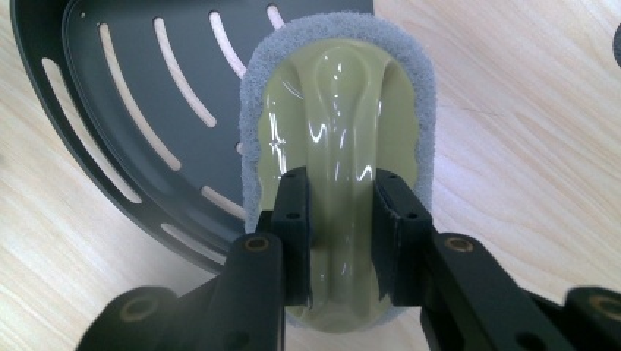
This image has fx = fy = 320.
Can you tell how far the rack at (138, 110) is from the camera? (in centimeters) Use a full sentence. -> The rack at (138, 110) appears at a camera distance of 22.9 centimetres.
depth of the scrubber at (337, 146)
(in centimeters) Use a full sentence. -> In this image, the depth of the scrubber at (337, 146) is roughly 9.4 centimetres.
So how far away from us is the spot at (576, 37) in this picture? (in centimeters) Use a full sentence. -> The spot at (576, 37) has a depth from the camera of 21.4 centimetres.
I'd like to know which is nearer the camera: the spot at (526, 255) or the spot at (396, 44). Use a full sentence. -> Measured from the camera, the closer of the spot at (526, 255) and the spot at (396, 44) is the spot at (396, 44).
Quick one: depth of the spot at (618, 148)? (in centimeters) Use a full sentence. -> The distance between the camera and the spot at (618, 148) comes out to 21.7 centimetres.
